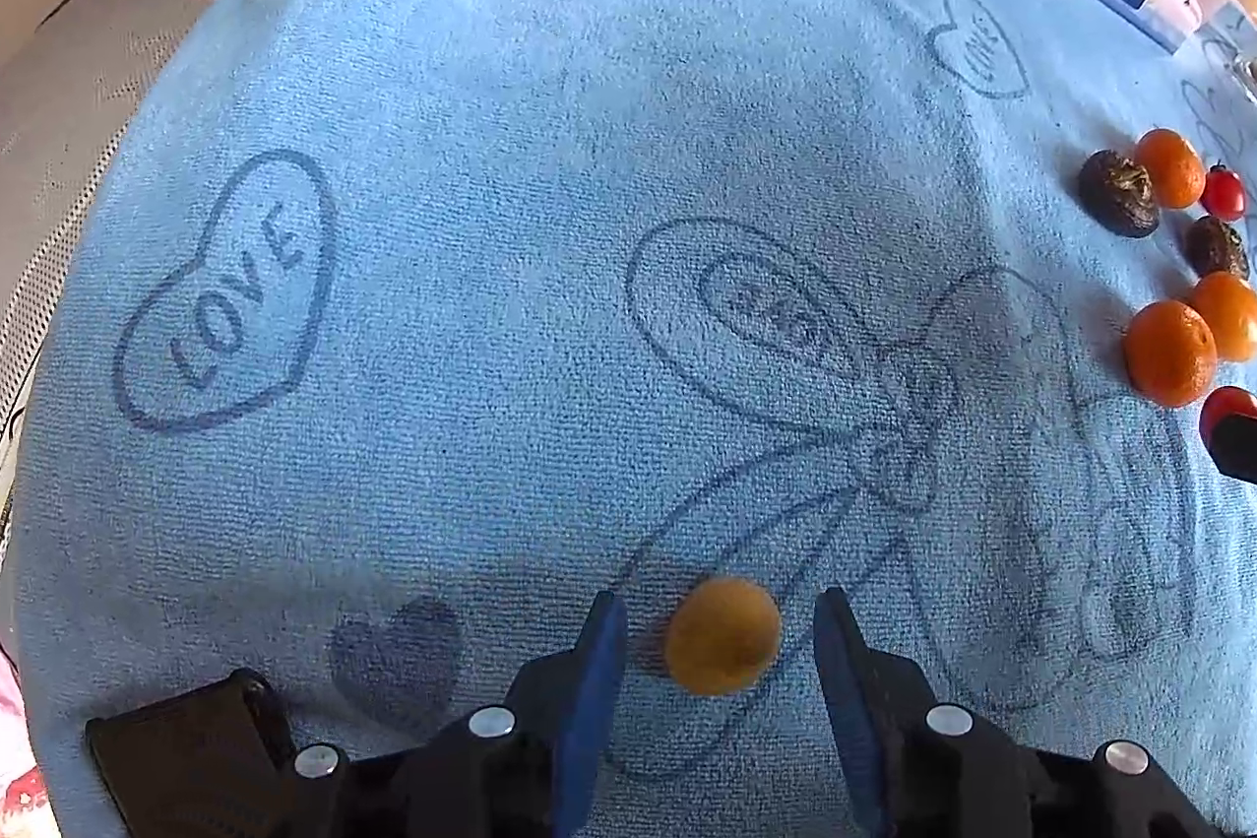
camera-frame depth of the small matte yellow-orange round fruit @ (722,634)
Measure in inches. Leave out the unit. 5.0
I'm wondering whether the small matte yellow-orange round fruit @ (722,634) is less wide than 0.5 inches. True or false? False
